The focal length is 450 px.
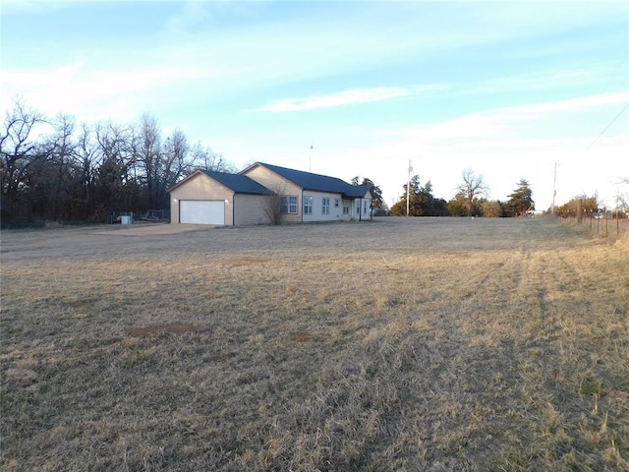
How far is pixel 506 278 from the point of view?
9.00m

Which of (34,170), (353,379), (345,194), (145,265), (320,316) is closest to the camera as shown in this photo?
(353,379)

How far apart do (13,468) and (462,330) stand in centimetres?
449

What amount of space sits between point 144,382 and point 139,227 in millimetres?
26683

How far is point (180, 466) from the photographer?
2.72m

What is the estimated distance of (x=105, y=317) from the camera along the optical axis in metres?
5.86

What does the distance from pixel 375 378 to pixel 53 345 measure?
340cm

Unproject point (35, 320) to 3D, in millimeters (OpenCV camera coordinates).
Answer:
(-3554, 1072, 5695)

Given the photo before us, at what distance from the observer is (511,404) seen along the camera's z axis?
136 inches

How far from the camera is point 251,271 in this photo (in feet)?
32.5

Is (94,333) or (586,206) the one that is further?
(586,206)

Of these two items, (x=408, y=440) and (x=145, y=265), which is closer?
(x=408, y=440)

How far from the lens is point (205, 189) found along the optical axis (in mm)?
31062

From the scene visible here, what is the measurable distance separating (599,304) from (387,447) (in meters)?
5.25

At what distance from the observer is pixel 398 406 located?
3.48 meters

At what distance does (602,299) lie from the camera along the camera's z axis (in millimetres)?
6949

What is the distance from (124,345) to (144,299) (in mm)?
2278

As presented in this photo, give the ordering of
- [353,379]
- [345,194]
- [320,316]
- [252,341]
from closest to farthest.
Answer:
[353,379] → [252,341] → [320,316] → [345,194]

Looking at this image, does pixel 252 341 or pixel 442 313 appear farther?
pixel 442 313

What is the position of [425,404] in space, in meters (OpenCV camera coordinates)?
(0.87, 1.32, 3.50)

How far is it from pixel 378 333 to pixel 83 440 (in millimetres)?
3224

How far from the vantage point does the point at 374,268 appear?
10453mm

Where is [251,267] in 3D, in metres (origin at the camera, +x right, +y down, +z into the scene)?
(-1.50, 0.76, 10.55)
